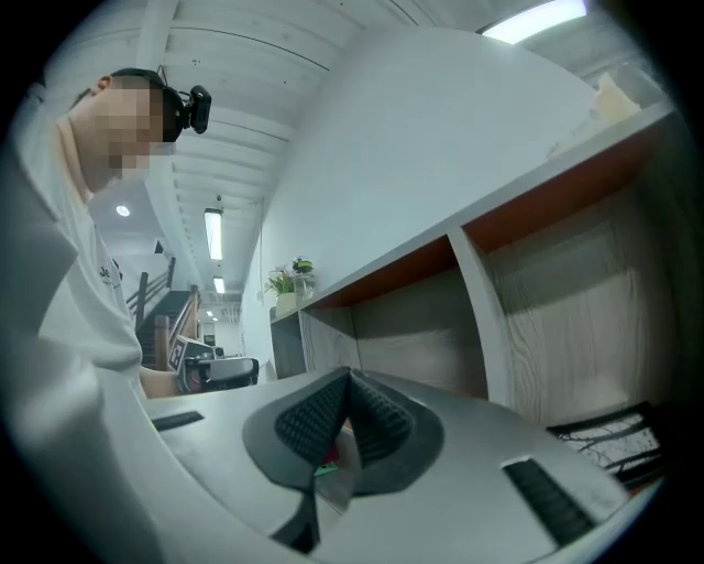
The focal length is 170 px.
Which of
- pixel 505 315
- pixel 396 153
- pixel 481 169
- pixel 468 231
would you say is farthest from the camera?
pixel 396 153

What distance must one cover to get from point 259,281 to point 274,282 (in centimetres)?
121.4

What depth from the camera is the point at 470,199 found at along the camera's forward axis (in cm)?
20.1

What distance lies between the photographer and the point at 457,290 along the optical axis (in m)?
0.22

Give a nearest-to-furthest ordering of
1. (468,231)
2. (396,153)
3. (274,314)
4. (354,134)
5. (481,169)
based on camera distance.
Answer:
(468,231)
(481,169)
(396,153)
(354,134)
(274,314)

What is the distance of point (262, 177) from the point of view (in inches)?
58.63

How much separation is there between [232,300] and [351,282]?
4.80m

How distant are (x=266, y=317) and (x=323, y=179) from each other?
1104mm

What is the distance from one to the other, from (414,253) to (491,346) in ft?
0.32

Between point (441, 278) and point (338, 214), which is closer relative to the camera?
point (441, 278)

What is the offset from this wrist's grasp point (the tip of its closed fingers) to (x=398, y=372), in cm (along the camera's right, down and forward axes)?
(9.3, 11.8, 17.9)

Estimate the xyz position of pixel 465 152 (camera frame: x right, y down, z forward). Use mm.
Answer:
(182, -209, 197)

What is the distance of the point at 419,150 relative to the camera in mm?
261

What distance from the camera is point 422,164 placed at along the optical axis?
0.851 feet

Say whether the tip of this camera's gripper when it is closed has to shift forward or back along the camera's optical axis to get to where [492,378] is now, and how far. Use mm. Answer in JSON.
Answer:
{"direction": "back", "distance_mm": 23}

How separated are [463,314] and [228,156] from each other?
6.702 feet

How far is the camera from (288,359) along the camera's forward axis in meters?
0.54

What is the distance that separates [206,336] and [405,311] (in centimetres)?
533.4

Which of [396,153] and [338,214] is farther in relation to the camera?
[338,214]

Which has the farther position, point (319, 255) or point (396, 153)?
point (319, 255)

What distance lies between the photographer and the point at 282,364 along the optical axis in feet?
1.71

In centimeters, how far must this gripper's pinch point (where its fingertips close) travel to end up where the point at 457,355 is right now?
19.6

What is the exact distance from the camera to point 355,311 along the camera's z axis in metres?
0.39

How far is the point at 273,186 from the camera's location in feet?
4.41

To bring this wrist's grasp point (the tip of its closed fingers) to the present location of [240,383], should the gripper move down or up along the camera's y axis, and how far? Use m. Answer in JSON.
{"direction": "down", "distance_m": 0.101}

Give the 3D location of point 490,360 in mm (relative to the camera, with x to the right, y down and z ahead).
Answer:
(92, 53, 87)

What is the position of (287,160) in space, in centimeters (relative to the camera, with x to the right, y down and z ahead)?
(-49.6, -92.0, 104.4)
